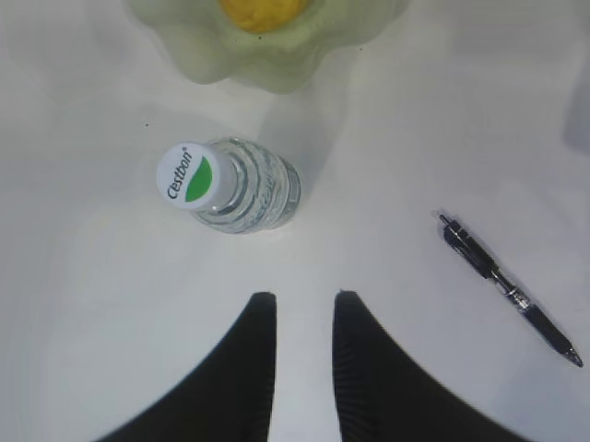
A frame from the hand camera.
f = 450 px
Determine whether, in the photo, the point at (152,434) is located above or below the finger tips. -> Below
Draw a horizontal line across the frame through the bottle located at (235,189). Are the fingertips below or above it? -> Below
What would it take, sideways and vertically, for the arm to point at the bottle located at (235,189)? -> Left 0.032m; up 0.001m
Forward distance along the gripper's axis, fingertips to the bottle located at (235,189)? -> 0.108m
